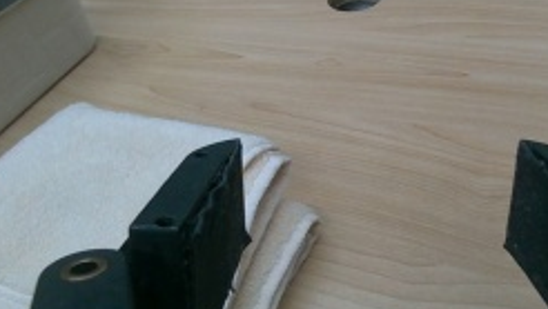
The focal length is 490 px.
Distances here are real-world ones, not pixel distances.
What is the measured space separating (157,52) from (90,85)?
5.9 cm

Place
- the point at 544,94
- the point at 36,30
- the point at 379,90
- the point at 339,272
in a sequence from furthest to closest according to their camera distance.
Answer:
1. the point at 36,30
2. the point at 379,90
3. the point at 544,94
4. the point at 339,272

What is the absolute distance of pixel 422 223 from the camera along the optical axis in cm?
24.3

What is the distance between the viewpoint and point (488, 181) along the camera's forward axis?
0.251 metres

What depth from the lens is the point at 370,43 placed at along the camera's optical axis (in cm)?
36.6

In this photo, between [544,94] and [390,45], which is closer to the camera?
[544,94]

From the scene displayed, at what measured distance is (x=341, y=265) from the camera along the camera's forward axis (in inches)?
9.36

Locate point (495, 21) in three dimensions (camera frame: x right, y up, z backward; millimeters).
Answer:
(171, 103, -352)

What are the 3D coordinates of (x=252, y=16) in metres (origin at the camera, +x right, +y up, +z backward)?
(-0.018, 0.123, -0.432)

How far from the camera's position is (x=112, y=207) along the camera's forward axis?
23.8 cm

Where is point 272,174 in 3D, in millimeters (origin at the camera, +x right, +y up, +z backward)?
(0, -9, -228)

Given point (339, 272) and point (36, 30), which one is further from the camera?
point (36, 30)

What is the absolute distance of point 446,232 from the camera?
23.6cm

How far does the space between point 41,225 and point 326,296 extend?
0.135 meters

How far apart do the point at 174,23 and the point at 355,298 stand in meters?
0.324

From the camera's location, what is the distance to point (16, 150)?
271 millimetres

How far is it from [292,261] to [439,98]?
6.05 inches

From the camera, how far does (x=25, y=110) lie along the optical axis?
0.398 meters

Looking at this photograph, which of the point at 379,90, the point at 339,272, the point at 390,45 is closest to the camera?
the point at 339,272

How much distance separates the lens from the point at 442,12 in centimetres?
37.5

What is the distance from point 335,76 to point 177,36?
164 mm

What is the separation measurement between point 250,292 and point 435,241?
3.70 inches

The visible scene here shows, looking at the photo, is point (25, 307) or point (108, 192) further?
point (108, 192)
